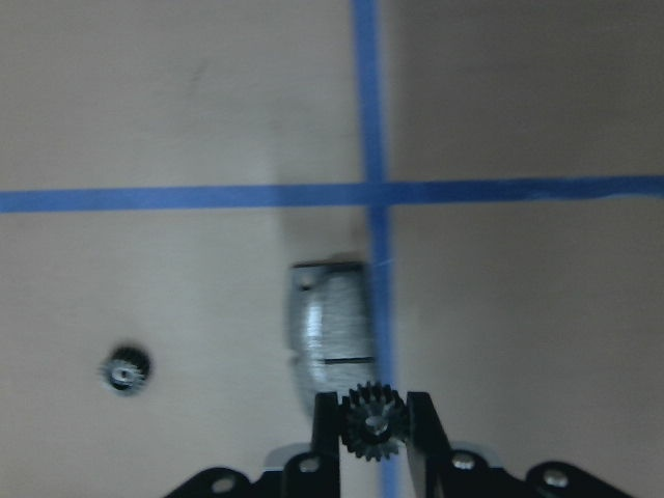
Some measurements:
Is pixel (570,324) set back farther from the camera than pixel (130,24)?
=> yep
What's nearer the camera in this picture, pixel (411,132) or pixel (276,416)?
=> pixel (411,132)
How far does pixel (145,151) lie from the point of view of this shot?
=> 20.8 centimeters
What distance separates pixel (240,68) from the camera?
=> 19.7 centimeters
